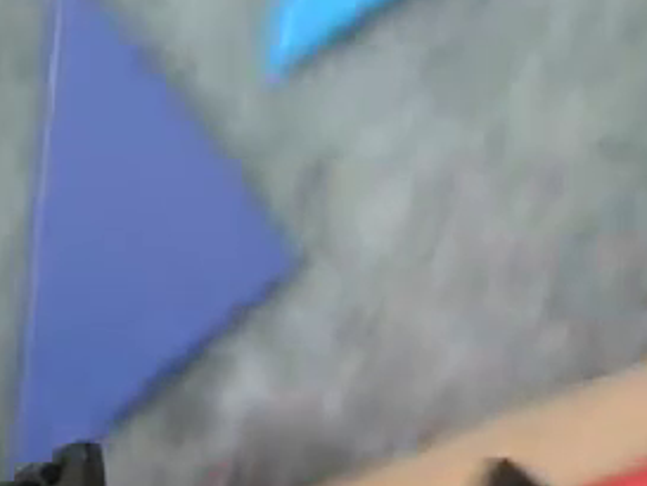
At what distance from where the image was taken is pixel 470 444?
0.145 metres

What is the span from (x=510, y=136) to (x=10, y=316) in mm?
69

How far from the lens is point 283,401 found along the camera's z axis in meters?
0.144

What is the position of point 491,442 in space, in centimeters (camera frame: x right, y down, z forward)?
(2.2, 2.7, 14.5)

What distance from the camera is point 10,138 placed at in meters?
0.132

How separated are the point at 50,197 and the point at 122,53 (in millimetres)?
20

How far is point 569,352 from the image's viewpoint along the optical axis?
15.1 centimetres

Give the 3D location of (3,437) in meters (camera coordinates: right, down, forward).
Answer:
(-0.043, 0.026, 0.138)

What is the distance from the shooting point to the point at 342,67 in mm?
138

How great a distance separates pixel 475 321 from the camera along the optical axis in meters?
0.147

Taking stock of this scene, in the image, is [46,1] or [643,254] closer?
[46,1]

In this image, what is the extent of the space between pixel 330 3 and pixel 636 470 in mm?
74

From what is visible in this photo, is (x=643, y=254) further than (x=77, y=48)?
Yes

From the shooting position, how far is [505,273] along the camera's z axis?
0.147 m

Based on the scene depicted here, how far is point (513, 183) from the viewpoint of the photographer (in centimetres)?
14.5

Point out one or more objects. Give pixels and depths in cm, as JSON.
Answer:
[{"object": "dark blue triangle", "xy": [131, 228], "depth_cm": 13.4}]

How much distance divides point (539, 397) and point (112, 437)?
5.9 cm
